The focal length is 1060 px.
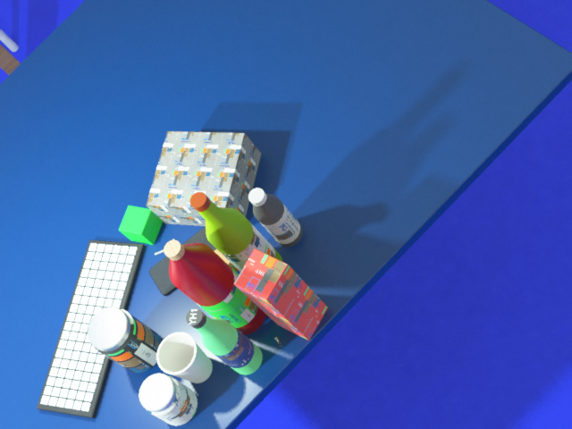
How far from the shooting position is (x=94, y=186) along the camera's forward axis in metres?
2.255

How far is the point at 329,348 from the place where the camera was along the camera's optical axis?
2797 millimetres

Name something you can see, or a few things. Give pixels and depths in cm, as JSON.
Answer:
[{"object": "bottle", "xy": [275, 218], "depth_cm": 192.2}, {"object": "keyboard", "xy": [73, 349], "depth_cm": 207.9}]

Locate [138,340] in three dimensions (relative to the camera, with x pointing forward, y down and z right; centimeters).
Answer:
(193.7, 23.2, -27.1)

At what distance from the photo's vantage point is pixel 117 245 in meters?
2.149

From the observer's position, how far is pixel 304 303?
1.855m

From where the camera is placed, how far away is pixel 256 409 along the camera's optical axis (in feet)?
9.173

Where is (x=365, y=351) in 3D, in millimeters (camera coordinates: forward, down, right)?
(2755, 358, 208)

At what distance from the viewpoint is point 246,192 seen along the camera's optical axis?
2.081 meters

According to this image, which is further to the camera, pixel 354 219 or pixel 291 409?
pixel 291 409

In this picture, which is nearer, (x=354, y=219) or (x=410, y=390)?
(x=354, y=219)

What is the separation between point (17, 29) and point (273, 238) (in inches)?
81.42

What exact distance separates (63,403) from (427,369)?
3.336 ft

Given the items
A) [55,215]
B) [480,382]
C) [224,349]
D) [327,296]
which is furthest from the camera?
[480,382]

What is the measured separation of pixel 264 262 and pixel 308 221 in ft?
0.896

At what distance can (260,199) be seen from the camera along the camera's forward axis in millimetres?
1883

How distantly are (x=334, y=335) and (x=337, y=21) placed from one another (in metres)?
0.939

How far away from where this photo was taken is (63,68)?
243.7 cm
